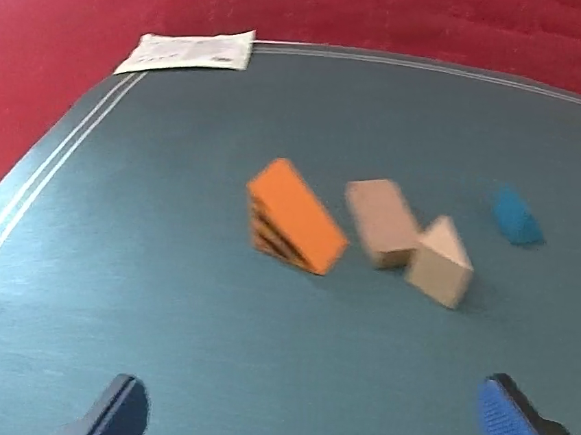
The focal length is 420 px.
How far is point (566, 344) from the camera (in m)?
0.189
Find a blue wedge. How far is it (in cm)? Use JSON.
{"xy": [516, 218], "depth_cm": 23.4}
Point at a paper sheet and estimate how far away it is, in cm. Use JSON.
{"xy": [190, 51], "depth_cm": 42.7}
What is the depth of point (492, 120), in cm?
36.8
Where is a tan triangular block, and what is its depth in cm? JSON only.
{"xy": [440, 270], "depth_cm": 19.3}
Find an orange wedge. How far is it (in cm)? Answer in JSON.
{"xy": [296, 225], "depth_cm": 20.7}
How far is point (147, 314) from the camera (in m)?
0.188
